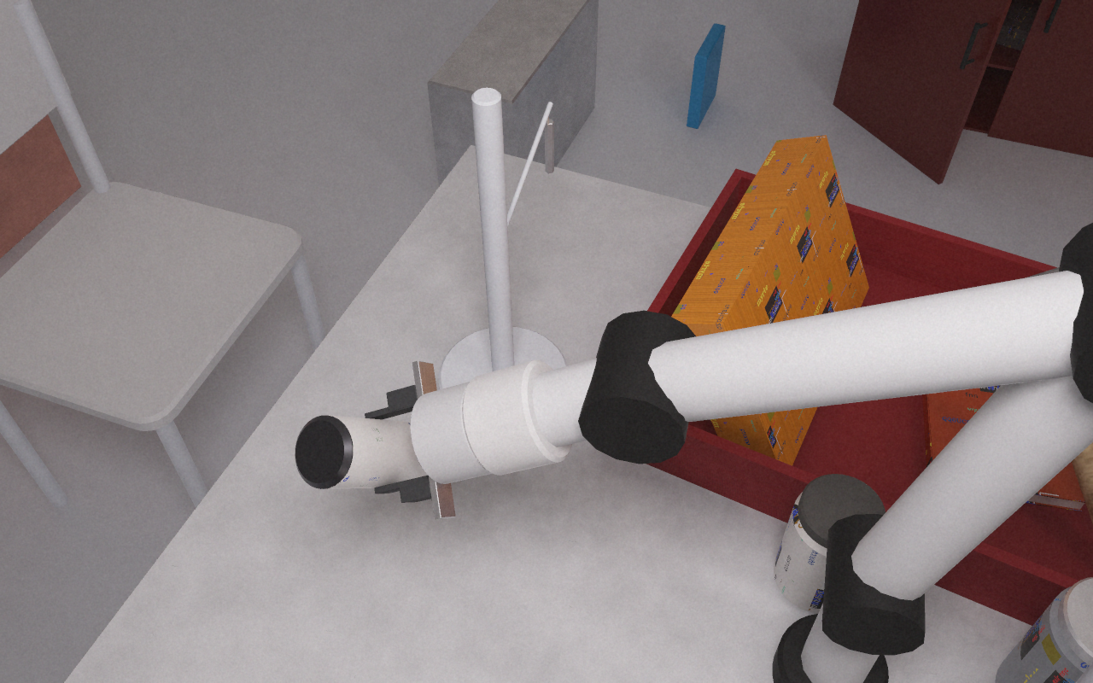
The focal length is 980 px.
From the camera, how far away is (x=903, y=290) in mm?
1167

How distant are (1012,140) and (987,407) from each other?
2.26 m

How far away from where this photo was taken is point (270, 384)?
202.8 cm

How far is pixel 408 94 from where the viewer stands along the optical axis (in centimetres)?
269.9

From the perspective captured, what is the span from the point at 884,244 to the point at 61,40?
2.63 m

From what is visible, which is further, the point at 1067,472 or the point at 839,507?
the point at 1067,472

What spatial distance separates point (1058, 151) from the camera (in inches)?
98.99

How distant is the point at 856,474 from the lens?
997 millimetres

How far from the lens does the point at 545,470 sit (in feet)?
3.30

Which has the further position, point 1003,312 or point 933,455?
point 933,455

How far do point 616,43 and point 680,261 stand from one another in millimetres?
1926

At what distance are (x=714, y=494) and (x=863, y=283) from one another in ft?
1.06

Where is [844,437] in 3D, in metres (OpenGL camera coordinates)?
(0.312, -0.100, -1.027)

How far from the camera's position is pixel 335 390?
107.7cm

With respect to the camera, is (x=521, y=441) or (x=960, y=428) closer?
(x=521, y=441)

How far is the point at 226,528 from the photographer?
0.96 m

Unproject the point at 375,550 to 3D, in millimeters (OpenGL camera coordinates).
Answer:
(-165, -201, -947)
